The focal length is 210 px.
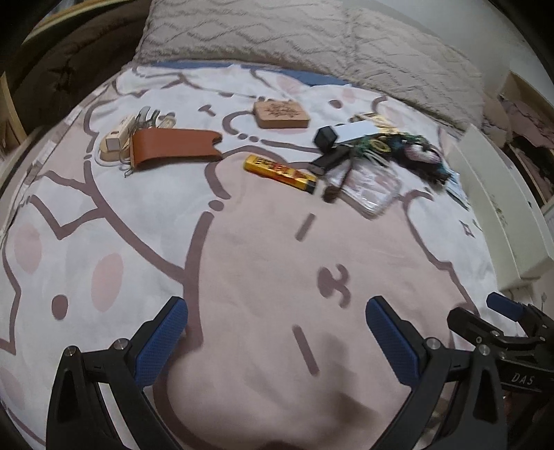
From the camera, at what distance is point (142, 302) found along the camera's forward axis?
0.441 ft

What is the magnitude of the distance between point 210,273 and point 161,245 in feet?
0.161

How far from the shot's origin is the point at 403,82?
454 mm

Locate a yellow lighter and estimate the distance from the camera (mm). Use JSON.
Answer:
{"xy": [279, 172], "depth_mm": 213}

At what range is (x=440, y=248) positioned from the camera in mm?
200

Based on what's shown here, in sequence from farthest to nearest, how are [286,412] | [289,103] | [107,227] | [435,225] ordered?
[289,103]
[435,225]
[107,227]
[286,412]

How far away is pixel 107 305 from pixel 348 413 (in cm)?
20.5

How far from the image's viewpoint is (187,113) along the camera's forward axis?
266 mm

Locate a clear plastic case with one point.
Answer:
(367, 190)

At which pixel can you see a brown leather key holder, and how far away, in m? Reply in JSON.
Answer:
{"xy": [172, 146], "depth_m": 0.202}

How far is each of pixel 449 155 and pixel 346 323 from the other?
450 millimetres

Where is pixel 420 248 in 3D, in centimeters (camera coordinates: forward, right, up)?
(19.6, 16.1, -1.1)

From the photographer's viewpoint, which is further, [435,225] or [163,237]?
[435,225]

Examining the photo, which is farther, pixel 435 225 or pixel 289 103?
pixel 289 103

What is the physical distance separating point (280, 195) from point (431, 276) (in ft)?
0.601

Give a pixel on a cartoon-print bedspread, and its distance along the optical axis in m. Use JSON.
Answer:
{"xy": [263, 263], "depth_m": 0.167}

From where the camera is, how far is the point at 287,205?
202mm

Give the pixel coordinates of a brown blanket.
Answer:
[69, 65]

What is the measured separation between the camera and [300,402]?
116 mm

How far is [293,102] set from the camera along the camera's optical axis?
0.298m

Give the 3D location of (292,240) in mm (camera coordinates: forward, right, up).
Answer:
(182, 15, -2)

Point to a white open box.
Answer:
(498, 200)

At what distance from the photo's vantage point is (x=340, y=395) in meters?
0.121
